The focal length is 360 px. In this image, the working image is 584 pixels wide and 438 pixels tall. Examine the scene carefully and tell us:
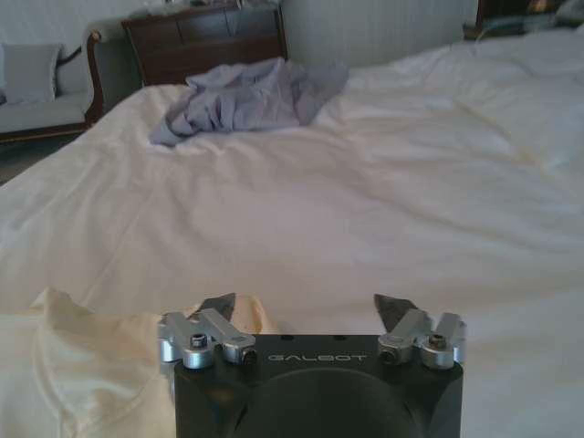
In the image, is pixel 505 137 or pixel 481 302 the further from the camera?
pixel 505 137

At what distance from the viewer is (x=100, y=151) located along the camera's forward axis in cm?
90.2

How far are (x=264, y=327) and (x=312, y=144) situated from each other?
50.1 cm

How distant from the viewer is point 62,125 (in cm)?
271.8

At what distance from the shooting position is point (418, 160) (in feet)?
1.947

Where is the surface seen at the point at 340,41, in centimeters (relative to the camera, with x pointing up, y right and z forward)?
(151.4, 43.8, 299.7)

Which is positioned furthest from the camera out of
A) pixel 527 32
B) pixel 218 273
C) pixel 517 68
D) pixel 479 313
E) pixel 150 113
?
pixel 527 32

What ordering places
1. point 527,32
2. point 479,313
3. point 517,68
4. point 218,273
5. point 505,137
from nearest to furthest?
1. point 479,313
2. point 218,273
3. point 505,137
4. point 517,68
5. point 527,32

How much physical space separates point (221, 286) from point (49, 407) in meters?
0.194

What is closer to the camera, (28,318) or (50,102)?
(28,318)

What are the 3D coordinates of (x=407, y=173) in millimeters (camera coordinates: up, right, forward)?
(75, 187, 563)

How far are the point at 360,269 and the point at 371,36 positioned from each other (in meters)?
3.080

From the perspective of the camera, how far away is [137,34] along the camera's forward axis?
2581mm

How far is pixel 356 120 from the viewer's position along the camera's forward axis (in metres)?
0.834

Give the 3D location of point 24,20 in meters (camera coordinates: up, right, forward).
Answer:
(1.685, -2.218, 2.979)

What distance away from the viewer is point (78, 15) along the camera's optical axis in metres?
2.945

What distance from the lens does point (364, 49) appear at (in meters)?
3.025

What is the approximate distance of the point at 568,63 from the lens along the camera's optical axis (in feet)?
2.628

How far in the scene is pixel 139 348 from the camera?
33.2 centimetres

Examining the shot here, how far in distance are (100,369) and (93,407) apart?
1.13 inches

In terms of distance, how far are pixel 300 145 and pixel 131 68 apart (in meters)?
2.835

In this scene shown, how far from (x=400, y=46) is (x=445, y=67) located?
229.6cm

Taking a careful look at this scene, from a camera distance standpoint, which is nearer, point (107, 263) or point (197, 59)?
point (107, 263)
